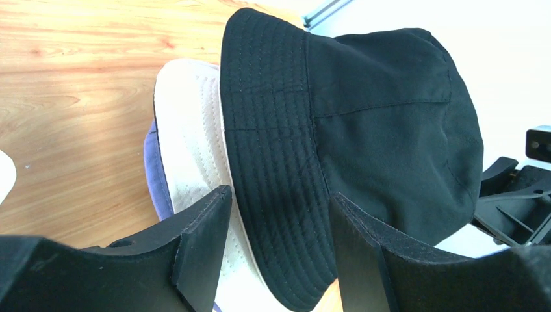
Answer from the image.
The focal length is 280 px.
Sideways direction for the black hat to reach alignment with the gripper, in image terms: left.
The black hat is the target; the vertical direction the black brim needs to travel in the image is up.
